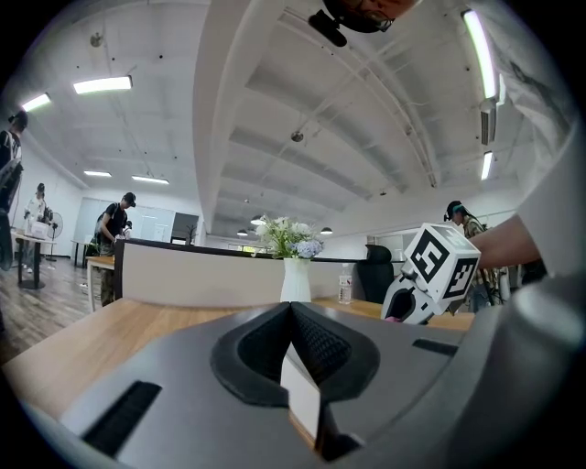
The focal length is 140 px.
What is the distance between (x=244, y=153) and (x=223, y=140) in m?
0.683

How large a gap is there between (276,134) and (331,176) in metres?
2.150

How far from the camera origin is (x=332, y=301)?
2.413ft

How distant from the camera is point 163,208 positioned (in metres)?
3.645

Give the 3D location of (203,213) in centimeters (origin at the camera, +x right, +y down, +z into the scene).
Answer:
(-251.1, -64.7, 365.1)

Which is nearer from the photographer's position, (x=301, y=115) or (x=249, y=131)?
(x=301, y=115)

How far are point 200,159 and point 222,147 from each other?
1743 millimetres

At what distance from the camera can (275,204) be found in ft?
18.252

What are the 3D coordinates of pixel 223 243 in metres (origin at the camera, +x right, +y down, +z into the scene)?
(-2.890, 0.325, 5.755)

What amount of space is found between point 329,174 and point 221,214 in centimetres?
473.4

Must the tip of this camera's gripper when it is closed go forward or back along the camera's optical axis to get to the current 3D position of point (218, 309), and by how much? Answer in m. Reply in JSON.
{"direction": "forward", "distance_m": 0.388}

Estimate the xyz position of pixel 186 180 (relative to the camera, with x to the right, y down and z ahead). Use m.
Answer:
(-3.541, -1.895, 3.920)

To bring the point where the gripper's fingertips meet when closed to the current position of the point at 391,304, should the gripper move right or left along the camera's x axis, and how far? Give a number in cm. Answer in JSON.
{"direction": "right", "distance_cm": 17.2}

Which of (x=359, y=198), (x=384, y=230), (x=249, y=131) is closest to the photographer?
(x=249, y=131)

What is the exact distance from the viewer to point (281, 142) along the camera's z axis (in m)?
2.888

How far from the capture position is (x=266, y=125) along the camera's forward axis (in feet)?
7.871

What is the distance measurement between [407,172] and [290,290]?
16.371 feet

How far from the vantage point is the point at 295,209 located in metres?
5.920

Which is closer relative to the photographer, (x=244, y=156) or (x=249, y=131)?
(x=249, y=131)

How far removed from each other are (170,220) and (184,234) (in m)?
0.694

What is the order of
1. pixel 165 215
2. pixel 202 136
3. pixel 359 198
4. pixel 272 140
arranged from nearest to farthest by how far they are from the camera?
1. pixel 202 136
2. pixel 272 140
3. pixel 165 215
4. pixel 359 198

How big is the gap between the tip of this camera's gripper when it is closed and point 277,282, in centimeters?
60.4

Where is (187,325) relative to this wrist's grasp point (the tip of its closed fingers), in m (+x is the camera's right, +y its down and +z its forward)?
(-0.317, 0.219, 0.207)

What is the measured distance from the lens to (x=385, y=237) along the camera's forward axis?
532.1cm

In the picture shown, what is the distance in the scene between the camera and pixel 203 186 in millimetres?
2144

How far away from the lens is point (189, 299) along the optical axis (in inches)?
18.48
